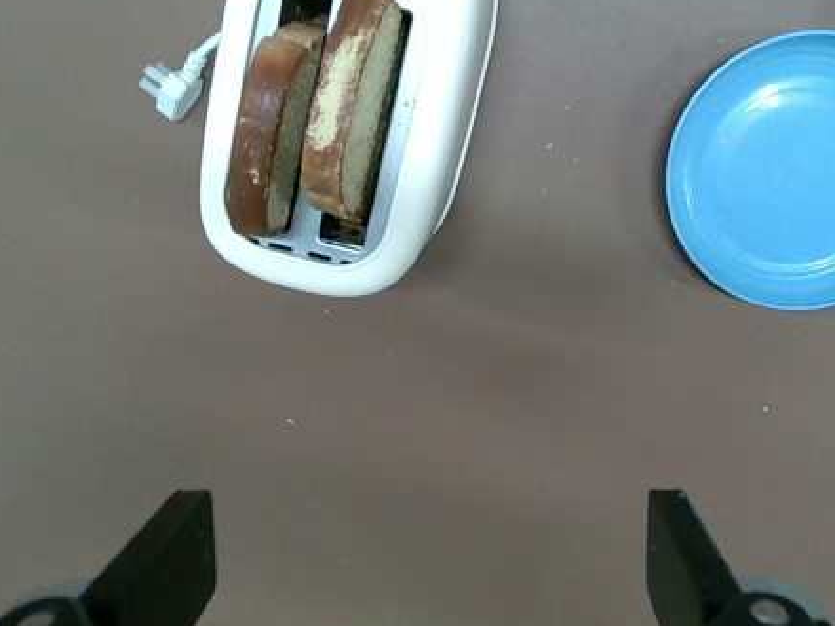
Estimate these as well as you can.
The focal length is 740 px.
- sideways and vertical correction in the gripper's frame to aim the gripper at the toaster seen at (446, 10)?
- left by 0.7 cm, then up by 15.3 cm
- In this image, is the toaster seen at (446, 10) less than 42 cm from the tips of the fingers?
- yep
